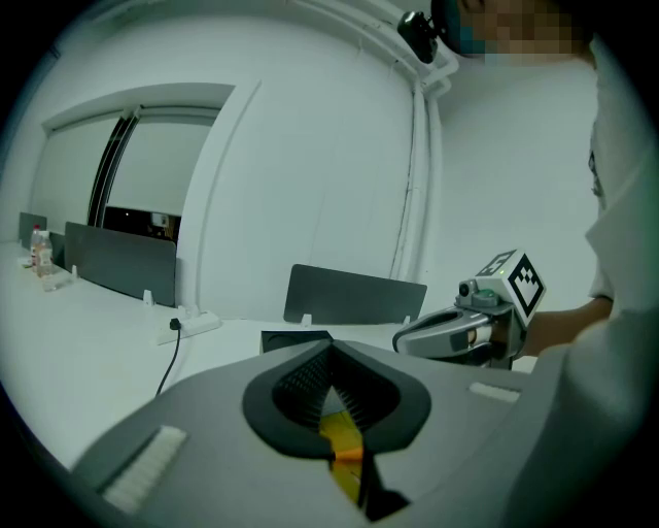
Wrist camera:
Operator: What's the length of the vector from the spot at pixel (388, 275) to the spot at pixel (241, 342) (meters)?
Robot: About 0.805 m, straight-line.
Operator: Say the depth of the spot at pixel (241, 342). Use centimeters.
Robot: Maybe 41.0 cm.
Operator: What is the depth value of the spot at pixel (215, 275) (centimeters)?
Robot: Around 55.9 cm.
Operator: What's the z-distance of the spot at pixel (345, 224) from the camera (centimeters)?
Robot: Maybe 74.7 cm.
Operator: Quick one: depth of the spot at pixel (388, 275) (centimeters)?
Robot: That's 89.2 cm.
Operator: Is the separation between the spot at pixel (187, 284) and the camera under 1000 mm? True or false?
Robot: true
